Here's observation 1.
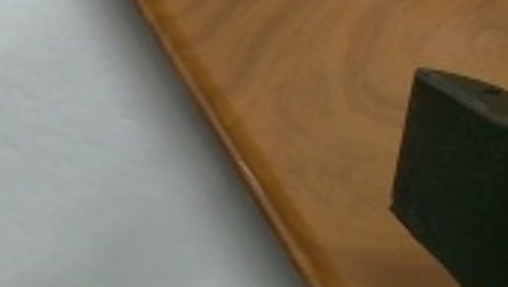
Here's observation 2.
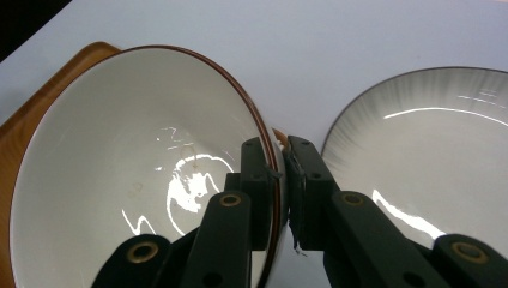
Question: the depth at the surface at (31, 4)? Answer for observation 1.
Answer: 16.3 centimetres

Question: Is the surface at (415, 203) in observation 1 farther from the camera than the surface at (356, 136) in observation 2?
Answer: Nope

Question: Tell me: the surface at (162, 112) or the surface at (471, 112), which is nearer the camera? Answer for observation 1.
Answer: The surface at (471, 112)

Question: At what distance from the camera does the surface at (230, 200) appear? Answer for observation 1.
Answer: 14.7 centimetres

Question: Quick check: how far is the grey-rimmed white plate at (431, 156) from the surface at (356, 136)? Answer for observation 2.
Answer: 5.7 centimetres

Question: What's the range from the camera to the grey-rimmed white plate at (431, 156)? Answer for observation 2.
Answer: 19.9 centimetres

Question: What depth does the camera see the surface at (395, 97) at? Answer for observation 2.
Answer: 21.2 centimetres

